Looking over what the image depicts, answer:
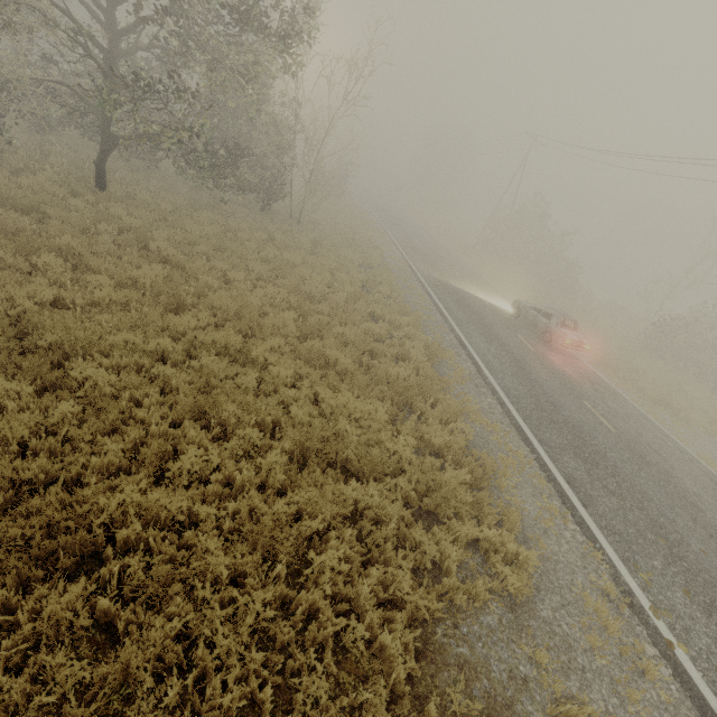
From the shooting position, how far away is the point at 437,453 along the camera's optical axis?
7.50m

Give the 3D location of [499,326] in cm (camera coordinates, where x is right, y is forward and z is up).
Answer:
(647, 1650, 147)

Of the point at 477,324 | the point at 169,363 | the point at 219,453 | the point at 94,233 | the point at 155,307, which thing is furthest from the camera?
the point at 477,324

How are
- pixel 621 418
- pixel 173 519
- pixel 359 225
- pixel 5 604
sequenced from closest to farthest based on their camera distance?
pixel 5 604
pixel 173 519
pixel 621 418
pixel 359 225

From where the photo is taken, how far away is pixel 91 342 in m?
6.41

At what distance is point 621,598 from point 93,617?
7.37 metres

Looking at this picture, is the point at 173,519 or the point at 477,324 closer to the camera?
the point at 173,519

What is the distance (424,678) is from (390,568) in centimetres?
115

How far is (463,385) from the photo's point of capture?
418 inches

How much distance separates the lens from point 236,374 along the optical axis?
7383 millimetres

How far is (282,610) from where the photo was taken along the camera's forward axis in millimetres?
4262

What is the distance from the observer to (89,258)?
8688 mm

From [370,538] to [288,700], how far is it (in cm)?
192

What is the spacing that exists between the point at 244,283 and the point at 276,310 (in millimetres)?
2089

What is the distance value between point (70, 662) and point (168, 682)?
0.85 m

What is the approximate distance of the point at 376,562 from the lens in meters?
5.06

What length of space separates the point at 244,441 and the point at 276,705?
333cm

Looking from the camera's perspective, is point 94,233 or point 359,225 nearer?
point 94,233

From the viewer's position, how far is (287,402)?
23.5 ft

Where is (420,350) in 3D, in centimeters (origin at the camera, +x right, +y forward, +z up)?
(186, 1072, 25)

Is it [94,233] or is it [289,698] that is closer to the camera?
[289,698]

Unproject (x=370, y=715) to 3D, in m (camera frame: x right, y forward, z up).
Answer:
(0.11, 3.46, -3.45)

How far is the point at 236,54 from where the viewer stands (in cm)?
1029
